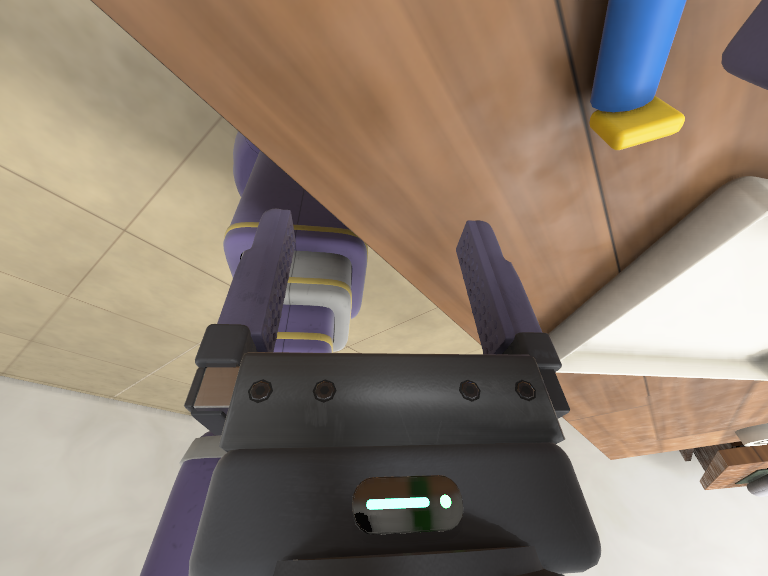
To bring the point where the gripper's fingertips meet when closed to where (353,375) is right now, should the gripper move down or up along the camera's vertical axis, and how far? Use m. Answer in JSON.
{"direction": "down", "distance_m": 0.043}

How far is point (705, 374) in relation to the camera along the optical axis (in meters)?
0.34

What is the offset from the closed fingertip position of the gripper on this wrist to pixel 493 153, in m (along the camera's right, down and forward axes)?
(0.057, -0.044, 0.028)

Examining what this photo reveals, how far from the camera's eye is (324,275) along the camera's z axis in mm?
525

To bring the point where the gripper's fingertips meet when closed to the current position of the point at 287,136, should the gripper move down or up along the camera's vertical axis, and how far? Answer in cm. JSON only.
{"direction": "up", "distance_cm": 4.7}

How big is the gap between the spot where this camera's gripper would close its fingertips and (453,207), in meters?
0.07

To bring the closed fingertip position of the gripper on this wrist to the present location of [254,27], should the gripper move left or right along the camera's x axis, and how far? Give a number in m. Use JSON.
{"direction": "left", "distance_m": 0.046}

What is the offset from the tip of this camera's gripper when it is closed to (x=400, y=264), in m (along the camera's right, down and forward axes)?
(0.013, 0.007, 0.088)

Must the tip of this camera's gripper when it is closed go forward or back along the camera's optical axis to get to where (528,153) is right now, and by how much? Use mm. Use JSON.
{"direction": "forward", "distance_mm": 29}

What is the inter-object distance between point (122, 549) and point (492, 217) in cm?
315.4

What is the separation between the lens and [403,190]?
170 millimetres

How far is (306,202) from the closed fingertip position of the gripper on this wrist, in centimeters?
51.0

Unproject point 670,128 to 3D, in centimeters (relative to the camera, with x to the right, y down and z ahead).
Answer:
(10.7, -6.0, 11.6)

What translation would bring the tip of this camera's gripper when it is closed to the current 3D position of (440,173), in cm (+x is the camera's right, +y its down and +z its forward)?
(3.2, -3.7, 3.5)

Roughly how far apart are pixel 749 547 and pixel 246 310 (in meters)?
3.24

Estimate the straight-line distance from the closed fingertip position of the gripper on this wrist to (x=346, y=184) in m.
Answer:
0.05

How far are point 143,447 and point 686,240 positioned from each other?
3.22 metres

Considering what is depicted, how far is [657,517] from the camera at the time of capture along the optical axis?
83.91 inches

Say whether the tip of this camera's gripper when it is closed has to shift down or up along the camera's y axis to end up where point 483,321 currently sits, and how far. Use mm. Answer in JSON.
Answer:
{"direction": "down", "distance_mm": 35}

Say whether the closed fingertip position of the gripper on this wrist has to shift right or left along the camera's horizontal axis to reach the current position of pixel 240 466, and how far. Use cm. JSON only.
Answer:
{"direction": "left", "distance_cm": 2.3}
